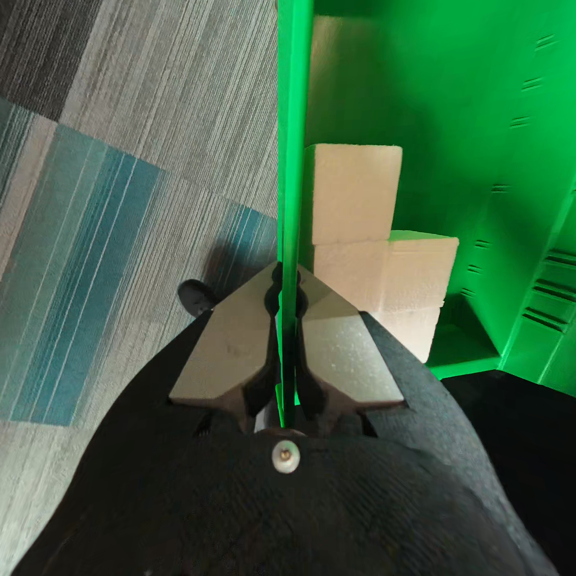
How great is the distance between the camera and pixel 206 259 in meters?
0.885

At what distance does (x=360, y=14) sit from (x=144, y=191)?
2.845 feet

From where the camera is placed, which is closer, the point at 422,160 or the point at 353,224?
the point at 353,224

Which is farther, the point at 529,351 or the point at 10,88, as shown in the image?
the point at 10,88

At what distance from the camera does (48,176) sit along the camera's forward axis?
73.4cm

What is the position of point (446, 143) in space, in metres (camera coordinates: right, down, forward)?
(0.116, -0.106, 0.178)

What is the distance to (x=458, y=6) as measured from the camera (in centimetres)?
14.9

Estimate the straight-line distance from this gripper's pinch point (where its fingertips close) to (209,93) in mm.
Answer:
1000

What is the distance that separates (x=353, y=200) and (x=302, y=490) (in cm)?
12.4

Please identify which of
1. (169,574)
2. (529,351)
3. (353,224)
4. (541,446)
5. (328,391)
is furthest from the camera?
(529,351)

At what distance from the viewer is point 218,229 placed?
2.919ft

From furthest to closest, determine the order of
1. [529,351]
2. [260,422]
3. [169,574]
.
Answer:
1. [260,422]
2. [529,351]
3. [169,574]

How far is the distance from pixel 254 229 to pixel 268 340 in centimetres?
88.8

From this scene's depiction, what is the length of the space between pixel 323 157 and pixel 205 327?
0.097 metres

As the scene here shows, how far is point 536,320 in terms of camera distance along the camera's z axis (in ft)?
0.601

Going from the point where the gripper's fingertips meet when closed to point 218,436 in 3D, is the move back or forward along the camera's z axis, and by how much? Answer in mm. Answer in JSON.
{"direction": "back", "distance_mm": 98}

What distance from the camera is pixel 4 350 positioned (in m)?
0.735

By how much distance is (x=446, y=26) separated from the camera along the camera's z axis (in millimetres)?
151

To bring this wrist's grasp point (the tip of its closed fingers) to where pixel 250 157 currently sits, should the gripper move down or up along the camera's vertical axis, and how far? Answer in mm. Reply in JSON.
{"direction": "up", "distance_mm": 471}

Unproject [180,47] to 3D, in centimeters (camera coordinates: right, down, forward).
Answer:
(-35.9, -80.5, 80.9)

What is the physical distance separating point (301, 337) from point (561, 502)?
280 mm

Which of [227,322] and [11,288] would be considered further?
[11,288]

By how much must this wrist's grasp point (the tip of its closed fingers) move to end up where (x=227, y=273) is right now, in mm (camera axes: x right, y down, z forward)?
(-229, -41, 758)

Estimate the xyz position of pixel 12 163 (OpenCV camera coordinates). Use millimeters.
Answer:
(-806, -365, 707)

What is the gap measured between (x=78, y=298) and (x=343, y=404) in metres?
0.995

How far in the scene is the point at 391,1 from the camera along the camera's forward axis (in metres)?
0.141

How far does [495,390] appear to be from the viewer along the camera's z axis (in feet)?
0.661
